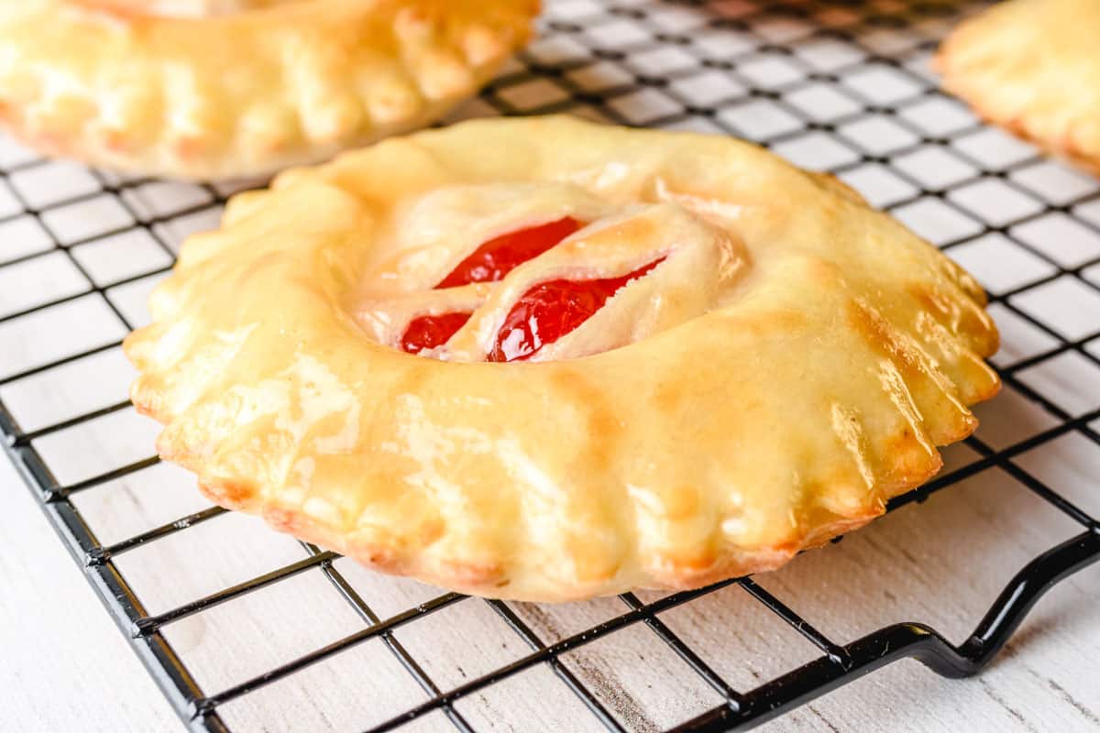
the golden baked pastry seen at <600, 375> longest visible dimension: 11.3 centimeters
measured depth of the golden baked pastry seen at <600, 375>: 25.3 centimeters
